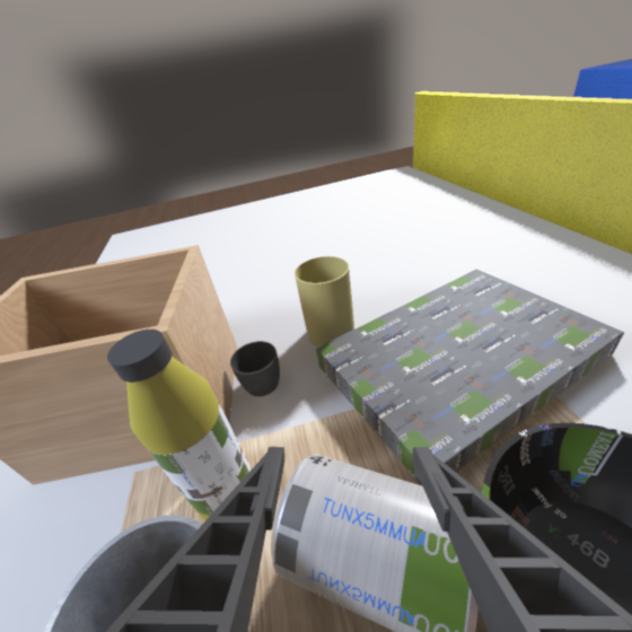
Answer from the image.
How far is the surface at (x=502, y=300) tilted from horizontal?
0 deg
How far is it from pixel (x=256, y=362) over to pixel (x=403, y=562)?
0.253 m
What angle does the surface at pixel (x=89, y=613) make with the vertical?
9 deg
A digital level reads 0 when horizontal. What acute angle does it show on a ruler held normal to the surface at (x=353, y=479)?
62 deg
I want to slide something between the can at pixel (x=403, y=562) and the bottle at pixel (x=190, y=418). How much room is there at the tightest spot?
0.051 m
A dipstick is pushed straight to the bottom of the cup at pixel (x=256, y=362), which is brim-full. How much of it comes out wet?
0.037 m
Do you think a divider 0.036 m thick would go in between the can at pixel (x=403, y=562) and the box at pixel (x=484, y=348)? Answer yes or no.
no
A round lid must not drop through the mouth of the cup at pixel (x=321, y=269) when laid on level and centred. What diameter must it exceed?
0.059 m
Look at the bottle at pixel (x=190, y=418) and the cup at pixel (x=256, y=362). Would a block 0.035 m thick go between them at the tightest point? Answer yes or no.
yes
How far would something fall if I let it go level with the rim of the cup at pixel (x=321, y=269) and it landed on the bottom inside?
0.089 m
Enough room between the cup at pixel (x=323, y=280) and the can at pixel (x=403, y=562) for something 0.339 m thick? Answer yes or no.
no
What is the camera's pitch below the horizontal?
36 deg
